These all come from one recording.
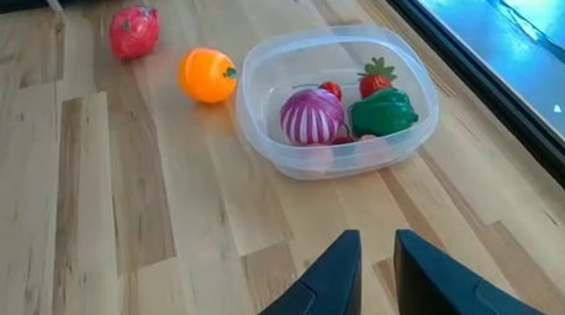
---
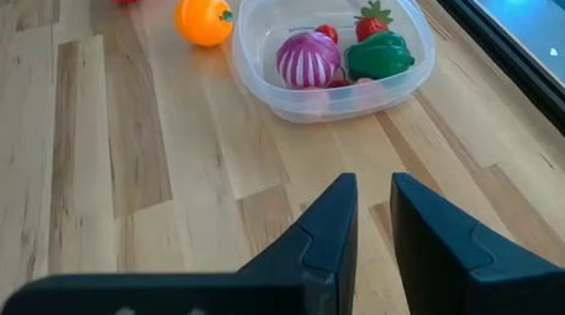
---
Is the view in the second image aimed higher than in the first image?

no

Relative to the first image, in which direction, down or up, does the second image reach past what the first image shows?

down

